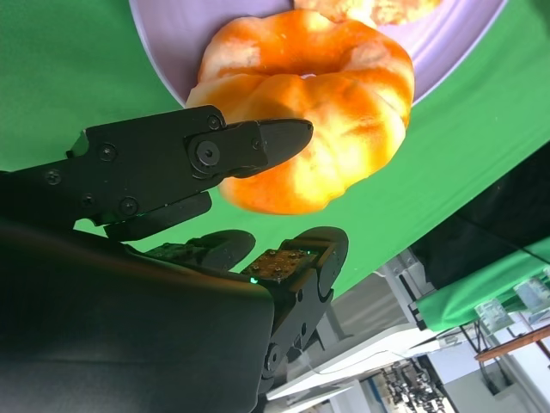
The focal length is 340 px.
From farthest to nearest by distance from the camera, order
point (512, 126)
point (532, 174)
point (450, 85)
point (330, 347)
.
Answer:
point (330, 347)
point (532, 174)
point (512, 126)
point (450, 85)

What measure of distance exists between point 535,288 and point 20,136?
801 mm

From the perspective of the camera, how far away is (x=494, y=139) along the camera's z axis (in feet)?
1.075

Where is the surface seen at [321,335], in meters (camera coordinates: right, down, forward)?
(0.133, 0.406, 1.038)

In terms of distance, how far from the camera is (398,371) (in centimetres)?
398.9

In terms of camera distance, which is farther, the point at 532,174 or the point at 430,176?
the point at 532,174

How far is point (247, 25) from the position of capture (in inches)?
5.64

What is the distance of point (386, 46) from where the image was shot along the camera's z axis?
0.144 meters

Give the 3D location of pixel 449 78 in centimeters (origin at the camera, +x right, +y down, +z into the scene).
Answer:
(12.5, -9.3, 24.2)

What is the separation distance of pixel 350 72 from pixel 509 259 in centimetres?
64.4

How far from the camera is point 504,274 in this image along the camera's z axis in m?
0.628

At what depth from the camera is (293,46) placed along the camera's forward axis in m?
0.148

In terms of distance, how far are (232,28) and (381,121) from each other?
75mm

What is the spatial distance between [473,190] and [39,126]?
430 mm

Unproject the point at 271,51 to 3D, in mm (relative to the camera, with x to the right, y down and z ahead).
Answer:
(-3, -67, 145)

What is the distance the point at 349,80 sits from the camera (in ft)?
0.442

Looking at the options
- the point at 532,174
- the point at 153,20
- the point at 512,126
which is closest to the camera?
the point at 153,20

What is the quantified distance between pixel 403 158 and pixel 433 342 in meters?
0.992

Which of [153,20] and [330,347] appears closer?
[153,20]

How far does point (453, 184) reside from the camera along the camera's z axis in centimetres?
37.2

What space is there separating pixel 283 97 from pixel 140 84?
0.256 feet

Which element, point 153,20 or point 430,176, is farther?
point 430,176

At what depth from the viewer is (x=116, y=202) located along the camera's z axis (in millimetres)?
95
